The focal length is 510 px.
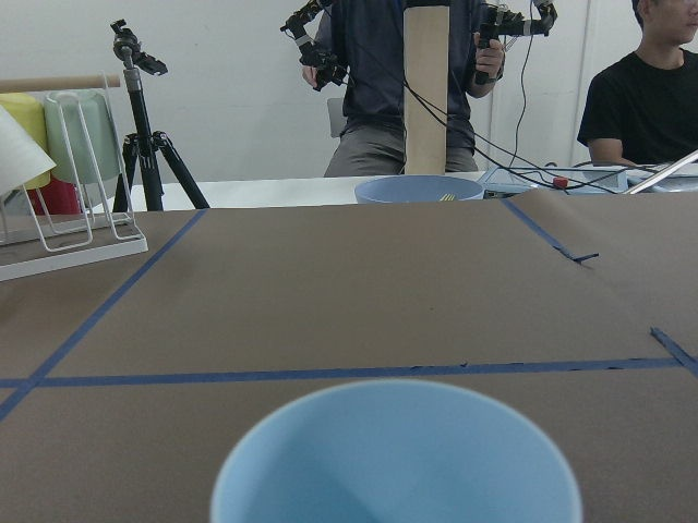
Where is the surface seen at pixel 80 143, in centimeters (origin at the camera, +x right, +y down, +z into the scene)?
(-27.2, -12.3, 51.2)

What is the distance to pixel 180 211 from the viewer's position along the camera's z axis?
67.2 centimetres

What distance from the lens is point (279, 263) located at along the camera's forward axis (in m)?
0.486

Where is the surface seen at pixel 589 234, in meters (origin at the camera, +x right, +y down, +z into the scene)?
(0.250, -0.031, 0.529)

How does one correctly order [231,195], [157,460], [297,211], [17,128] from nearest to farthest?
[157,460] → [17,128] → [297,211] → [231,195]

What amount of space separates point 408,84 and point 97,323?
99.8 cm

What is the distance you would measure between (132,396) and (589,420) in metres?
0.254

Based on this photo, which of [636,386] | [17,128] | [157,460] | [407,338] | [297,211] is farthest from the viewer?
[297,211]

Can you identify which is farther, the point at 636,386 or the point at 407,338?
the point at 407,338

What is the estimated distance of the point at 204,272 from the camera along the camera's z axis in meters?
0.473

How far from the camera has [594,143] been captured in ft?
5.393

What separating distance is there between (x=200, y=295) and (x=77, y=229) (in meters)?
0.268

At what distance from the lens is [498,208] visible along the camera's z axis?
633 mm

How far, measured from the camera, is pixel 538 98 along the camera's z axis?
2.451 meters

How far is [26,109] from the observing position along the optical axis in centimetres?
48.8

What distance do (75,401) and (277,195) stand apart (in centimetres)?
93.1

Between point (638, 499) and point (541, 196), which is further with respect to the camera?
point (541, 196)

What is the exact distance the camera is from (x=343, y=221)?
60.9cm

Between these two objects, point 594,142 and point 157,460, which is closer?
point 157,460

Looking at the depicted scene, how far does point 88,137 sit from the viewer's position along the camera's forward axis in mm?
512

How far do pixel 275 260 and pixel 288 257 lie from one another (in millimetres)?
15

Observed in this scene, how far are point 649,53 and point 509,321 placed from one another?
1.646 meters

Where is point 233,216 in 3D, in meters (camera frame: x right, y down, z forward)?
(-0.147, -0.061, 0.646)
